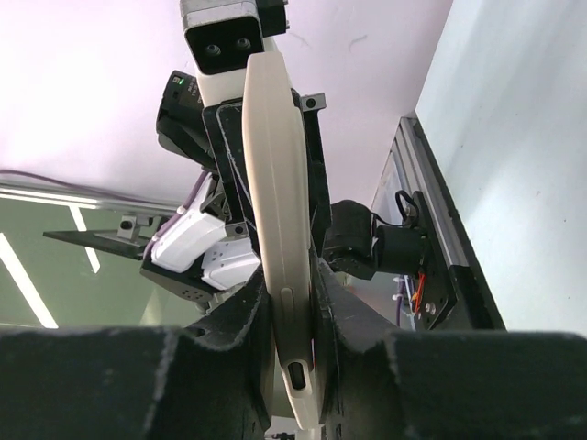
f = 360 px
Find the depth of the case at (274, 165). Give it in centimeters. 8.0
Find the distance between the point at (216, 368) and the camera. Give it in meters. 0.046
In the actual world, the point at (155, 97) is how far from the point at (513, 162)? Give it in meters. 0.609
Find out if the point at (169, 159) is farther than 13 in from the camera yes
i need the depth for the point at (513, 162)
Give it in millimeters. 318
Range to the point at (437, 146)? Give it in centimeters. 49.5
